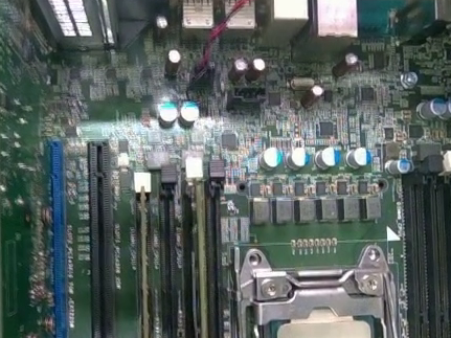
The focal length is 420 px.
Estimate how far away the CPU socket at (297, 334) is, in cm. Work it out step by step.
True size ≈ 7.4 cm
Opposite edges: (235, 336), (398, 332)
Apparent size = √((398 - 235)² + (336 - 332)²) = 163 px
Distance = focal length · true size / apparent size = 420 · 7.4 / 163 = 19.1 cm
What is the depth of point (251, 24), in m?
0.175
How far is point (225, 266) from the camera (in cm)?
18.6
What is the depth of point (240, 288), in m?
0.181
